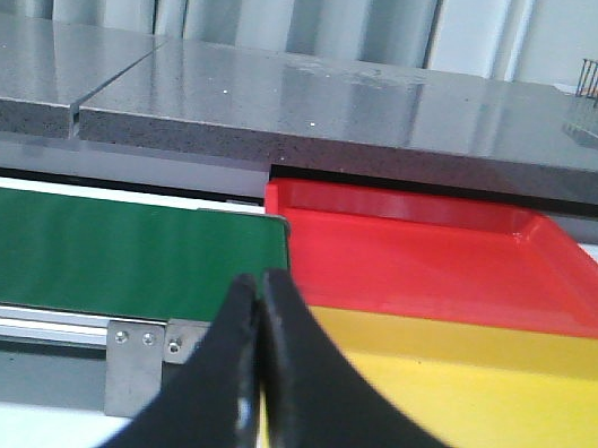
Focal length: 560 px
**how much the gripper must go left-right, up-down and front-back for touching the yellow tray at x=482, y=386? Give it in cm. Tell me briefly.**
15.7 cm to the right, 22.1 cm down and 22.5 cm forward.

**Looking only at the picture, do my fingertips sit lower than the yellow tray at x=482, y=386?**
No.

